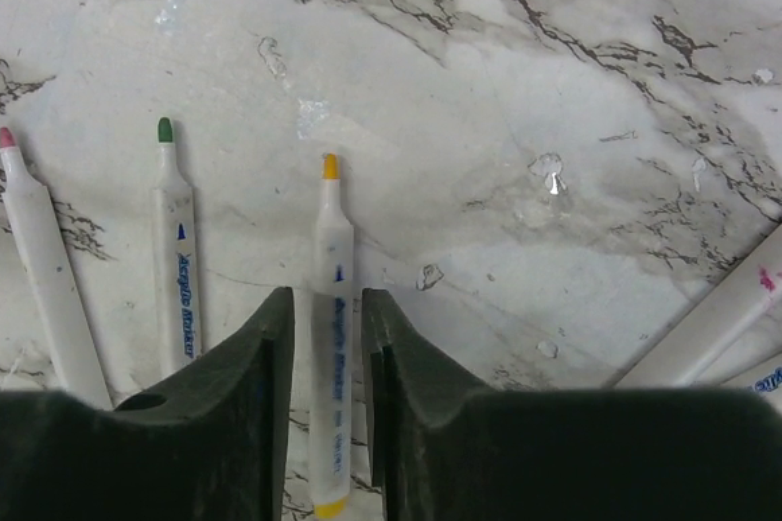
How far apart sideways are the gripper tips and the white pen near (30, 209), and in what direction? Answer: 0.093 m left.
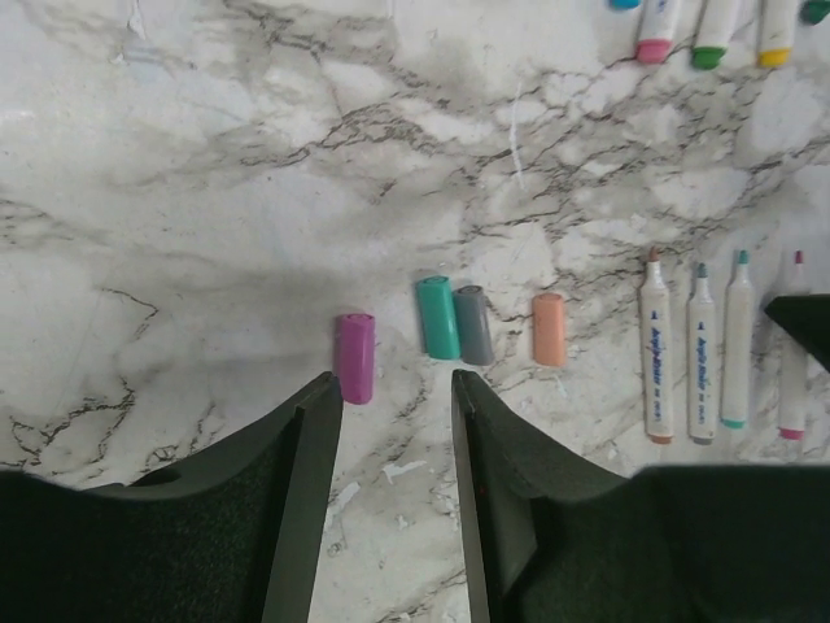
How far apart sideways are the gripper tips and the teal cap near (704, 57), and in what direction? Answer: 0.137 m right.
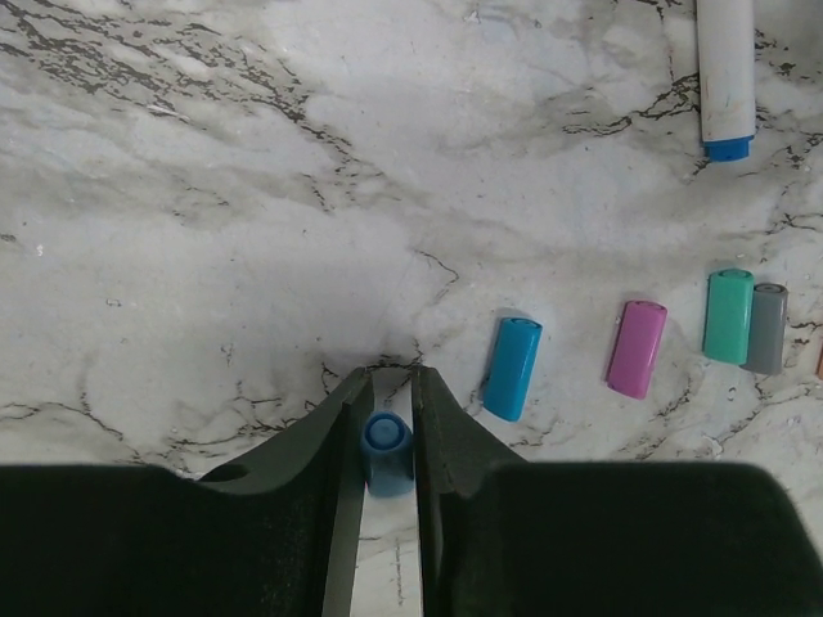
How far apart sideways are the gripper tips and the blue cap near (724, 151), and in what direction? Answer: 0.098 m right.
